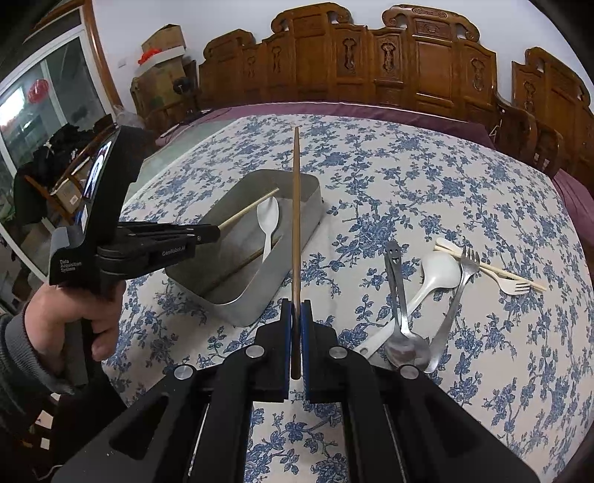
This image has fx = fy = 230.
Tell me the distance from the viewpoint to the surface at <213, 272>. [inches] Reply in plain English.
The surface at <213, 272> appears at a camera distance of 11.3in.
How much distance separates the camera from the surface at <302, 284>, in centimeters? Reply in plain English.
The estimated depth of the surface at <302, 284> from the camera is 25.7cm.
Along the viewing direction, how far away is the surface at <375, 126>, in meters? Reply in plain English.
From the lens, the surface at <375, 126> is about 0.516m away.
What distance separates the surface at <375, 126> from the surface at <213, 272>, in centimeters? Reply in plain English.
The surface at <375, 126> and the surface at <213, 272> sit about 53.1cm from each other.
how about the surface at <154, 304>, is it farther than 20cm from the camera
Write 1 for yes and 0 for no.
1
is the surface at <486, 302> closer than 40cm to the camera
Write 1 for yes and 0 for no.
1
